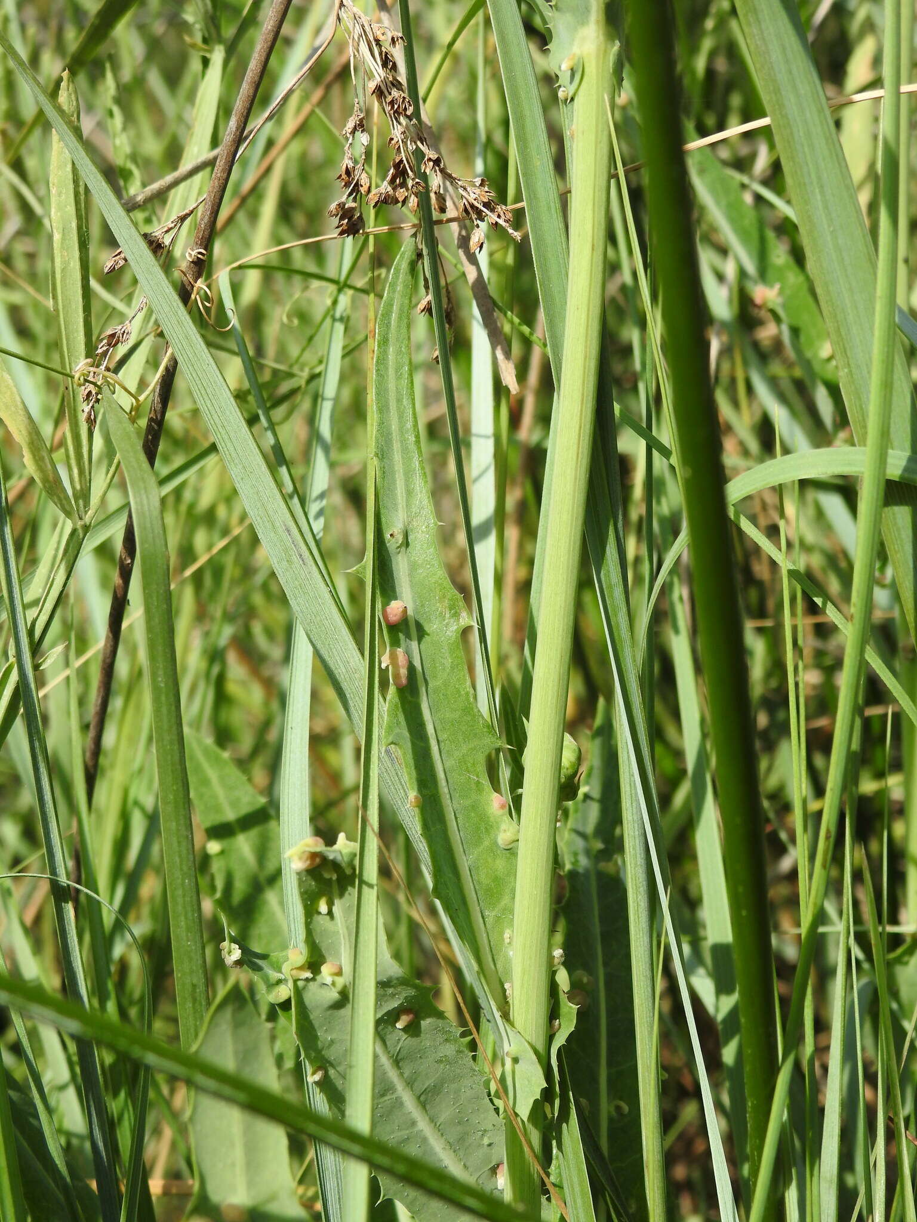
Going straight from the sunlit grass blade located at column 166, row 728 to the thick green stem located at column 557, row 556 covers 3.2 in.
